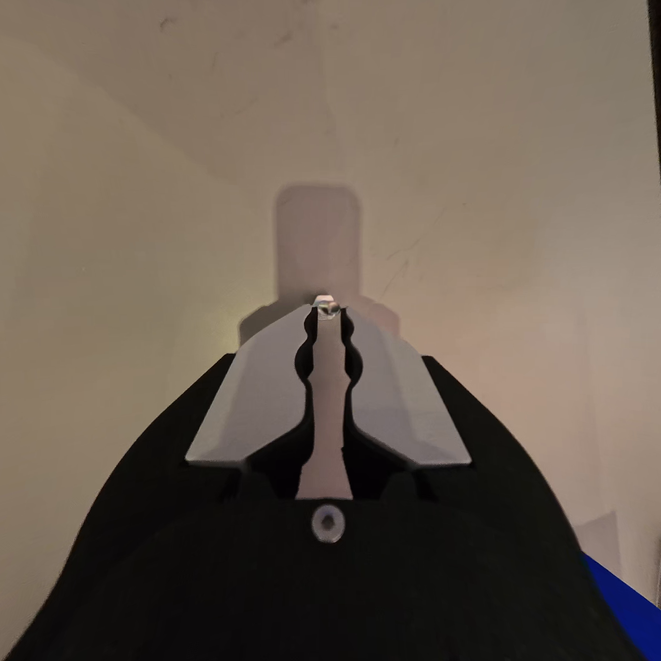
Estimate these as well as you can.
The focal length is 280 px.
Input: quick check: the spot at (456, 253) or the spot at (627, 378) closer to cam?
Output: spot at (456, 253)
Input: Check whether the distance from the camera to the spot at (147, 58) is below 0.056 m. Answer yes or no.
Output: no
Input: From the viewpoint of this shot, is the spot at (443, 104) under 0.3 m away? Answer yes or no.
Output: yes
Input: Need depth of the spot at (569, 310) from the camera. In m, please. No need to be exact. Digits only.
Output: 0.19
